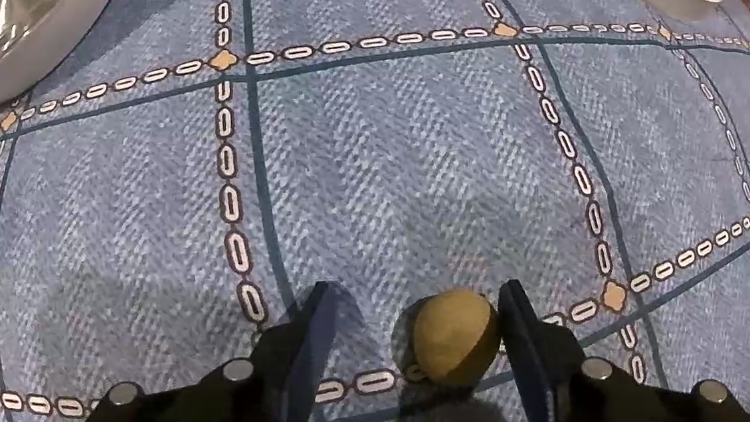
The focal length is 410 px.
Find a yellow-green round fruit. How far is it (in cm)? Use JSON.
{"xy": [456, 336], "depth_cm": 10.5}
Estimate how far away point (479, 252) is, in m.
0.14
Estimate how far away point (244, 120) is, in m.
0.14
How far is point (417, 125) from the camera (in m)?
0.15
